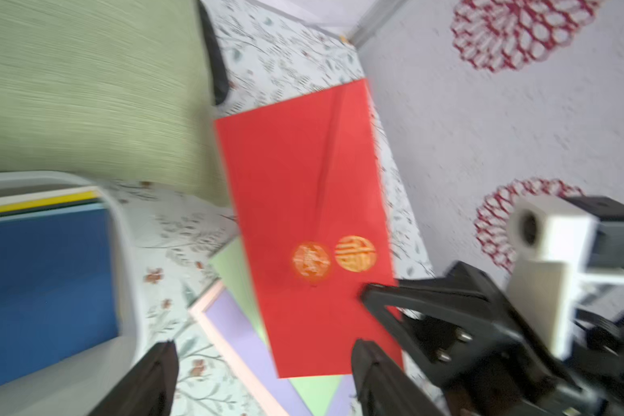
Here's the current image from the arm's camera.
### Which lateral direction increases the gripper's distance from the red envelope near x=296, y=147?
Left.

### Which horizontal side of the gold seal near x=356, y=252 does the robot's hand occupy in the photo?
Left.

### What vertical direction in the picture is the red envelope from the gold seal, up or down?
Up.

